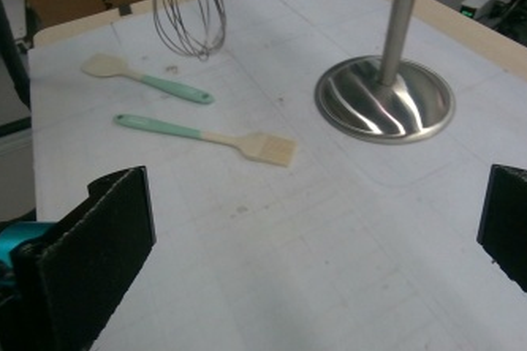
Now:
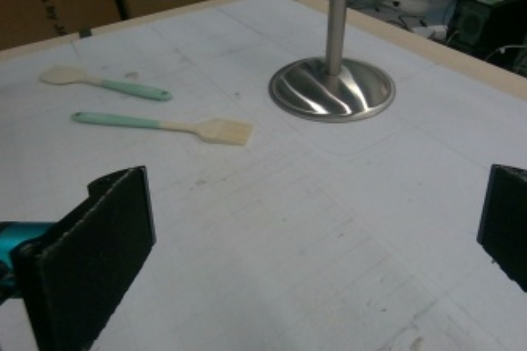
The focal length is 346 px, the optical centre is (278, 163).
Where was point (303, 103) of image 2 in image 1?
[351, 117]
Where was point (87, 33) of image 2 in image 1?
[127, 11]
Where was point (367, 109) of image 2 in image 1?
[422, 130]
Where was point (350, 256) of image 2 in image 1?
[394, 314]
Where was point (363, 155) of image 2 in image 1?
[414, 189]
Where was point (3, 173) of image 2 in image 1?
[52, 181]
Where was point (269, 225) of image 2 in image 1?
[311, 268]
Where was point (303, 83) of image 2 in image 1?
[353, 92]
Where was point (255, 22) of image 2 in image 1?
[302, 5]
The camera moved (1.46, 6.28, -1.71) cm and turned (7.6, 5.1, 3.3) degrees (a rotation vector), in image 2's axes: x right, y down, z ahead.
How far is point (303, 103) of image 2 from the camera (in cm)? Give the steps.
Match in image 1: (351, 117)
Lens distortion: small
Corrected for the turn = (351, 117) rotated by (-7.6, -5.1, -3.3) degrees = (317, 160)
Shift in y = 160 - 103 = 57 px
Pixels from centre = 160 - 163 = -3 px
Depth = (focal length · move down - pixels from centre · move ahead) / shift = (346 · 6.28 - (-3) · (-1.71)) / 57 = (2172.88 - 5.13) / 57 = 2167.75 / 57 = 38.0 cm
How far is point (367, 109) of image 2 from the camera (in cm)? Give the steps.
Match in image 1: (422, 130)
Lens distortion: small
Corrected for the turn = (422, 130) rotated by (-7.6, -5.1, -3.3) degrees = (386, 169)
Shift in y = 169 - 109 = 60 px
Pixels from centre = 169 - 163 = 6 px
Depth = (focal length · move down - pixels from centre · move ahead) / shift = (346 · 6.28 - 6 · (-1.71)) / 60 = (2172.88 - (-10.26)) / 60 = 2183.14 / 60 = 36.4 cm
